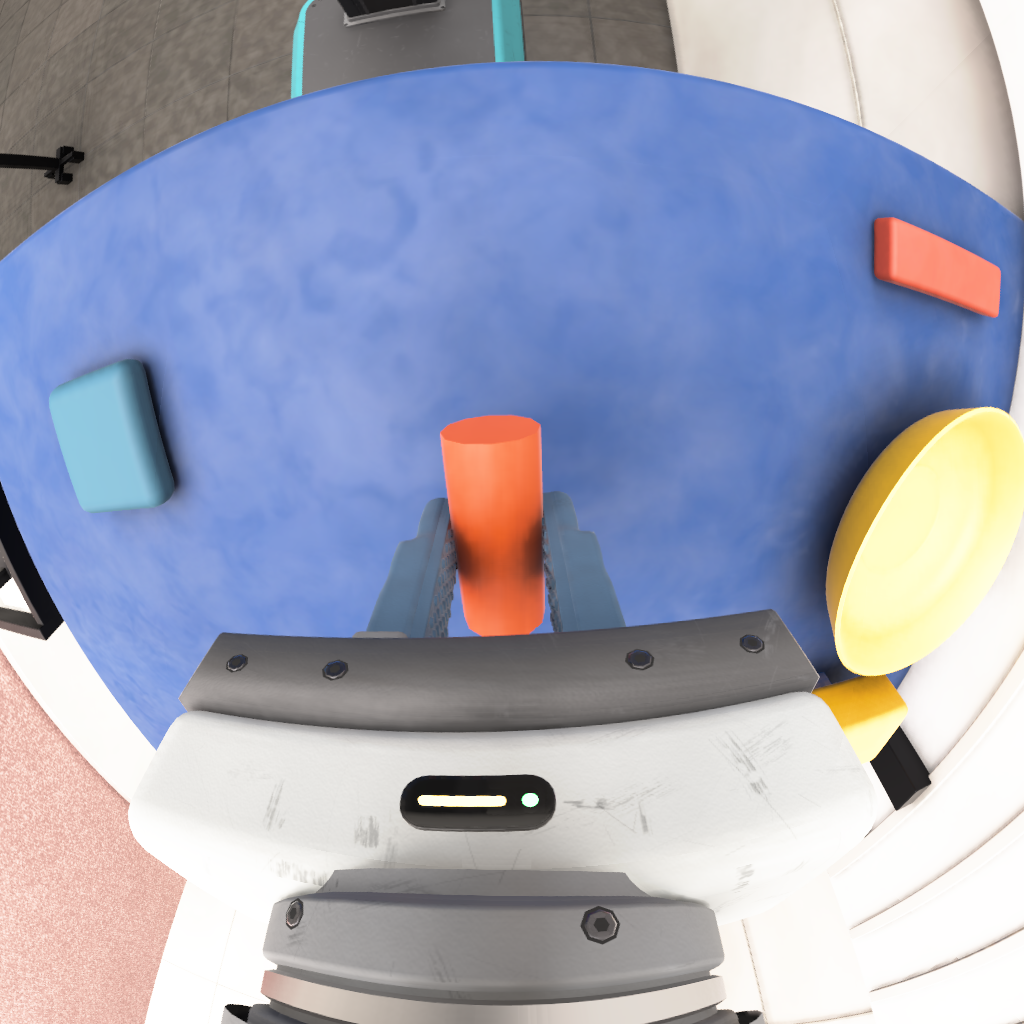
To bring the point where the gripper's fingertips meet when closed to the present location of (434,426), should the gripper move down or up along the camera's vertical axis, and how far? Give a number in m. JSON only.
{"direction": "up", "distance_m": 0.042}

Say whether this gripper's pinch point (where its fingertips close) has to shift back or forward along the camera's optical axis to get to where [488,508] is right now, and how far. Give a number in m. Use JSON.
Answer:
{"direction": "back", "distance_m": 0.034}

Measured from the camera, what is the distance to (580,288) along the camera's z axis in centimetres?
17.8

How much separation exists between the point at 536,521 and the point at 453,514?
26mm

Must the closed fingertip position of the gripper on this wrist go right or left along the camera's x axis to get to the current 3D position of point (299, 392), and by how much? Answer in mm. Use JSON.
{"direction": "left", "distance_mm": 97}

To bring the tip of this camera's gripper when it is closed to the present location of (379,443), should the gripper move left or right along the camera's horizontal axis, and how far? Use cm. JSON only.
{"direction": "left", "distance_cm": 5.9}

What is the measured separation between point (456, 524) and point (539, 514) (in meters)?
0.03

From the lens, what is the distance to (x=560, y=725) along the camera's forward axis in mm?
60

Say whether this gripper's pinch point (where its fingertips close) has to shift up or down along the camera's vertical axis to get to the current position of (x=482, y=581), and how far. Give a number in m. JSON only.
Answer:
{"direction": "down", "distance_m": 0.019}

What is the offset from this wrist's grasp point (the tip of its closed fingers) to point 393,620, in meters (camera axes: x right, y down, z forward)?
(-0.022, 0.022, -0.064)

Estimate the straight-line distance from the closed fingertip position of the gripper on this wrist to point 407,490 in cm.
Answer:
7.5

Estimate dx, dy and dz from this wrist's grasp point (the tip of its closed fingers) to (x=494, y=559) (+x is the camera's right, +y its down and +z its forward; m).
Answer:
(-0.001, 0.012, -0.026)

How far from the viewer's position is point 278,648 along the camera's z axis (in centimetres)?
7.4

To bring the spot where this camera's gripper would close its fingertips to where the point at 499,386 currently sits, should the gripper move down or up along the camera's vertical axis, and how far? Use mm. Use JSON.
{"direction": "up", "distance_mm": 59}

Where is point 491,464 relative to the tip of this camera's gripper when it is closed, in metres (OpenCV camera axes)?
(-0.001, -0.016, -0.041)

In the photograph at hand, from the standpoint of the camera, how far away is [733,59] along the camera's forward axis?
0.45 meters

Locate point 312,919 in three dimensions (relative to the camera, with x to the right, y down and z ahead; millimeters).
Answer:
(-20, 42, 30)

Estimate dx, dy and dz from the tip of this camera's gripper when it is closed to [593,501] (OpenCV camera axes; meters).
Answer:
(0.045, -0.008, 0.061)

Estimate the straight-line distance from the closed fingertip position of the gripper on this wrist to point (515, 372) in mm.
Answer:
72

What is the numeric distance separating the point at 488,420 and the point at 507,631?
7.0 centimetres
